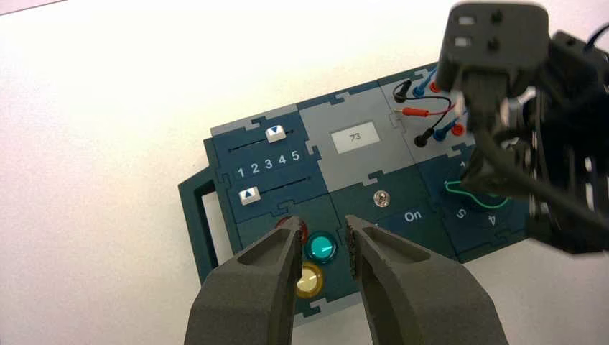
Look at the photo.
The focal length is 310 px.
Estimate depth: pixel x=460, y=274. 7.8 centimeters
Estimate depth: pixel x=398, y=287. 7.6 centimeters
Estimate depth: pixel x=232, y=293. 7.4 centimeters
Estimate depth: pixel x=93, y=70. 46.2 centimeters
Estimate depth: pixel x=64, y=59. 46.7 centimeters
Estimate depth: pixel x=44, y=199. 40.6 centimeters
